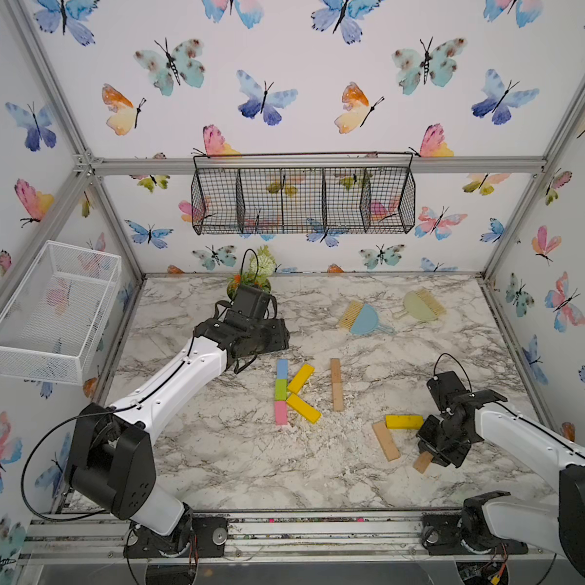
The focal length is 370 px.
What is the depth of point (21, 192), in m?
0.772
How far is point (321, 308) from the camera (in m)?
1.145
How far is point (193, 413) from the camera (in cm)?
92.9
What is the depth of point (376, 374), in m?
1.000
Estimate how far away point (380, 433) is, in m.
0.893
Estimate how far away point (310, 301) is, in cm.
116.6
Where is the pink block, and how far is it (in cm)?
(280, 408), 93.1 cm
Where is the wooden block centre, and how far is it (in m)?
(389, 447), 0.867 m
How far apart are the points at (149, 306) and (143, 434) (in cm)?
79.3
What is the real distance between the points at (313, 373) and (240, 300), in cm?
42.0
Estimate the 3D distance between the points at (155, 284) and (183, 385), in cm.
79.2
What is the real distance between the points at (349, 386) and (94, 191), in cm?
86.8
